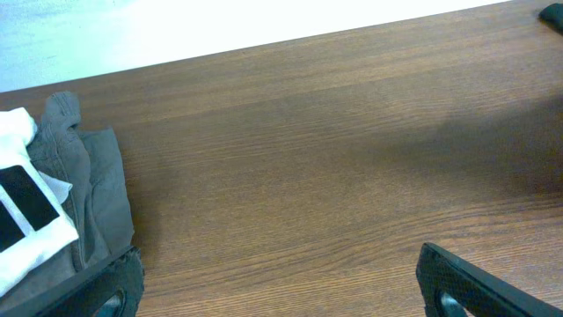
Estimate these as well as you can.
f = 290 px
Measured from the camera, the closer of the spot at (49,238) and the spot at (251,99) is the spot at (49,238).
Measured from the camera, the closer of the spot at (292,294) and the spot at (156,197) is the spot at (292,294).
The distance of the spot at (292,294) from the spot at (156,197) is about 9 inches.
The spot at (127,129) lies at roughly 18 inches from the camera.
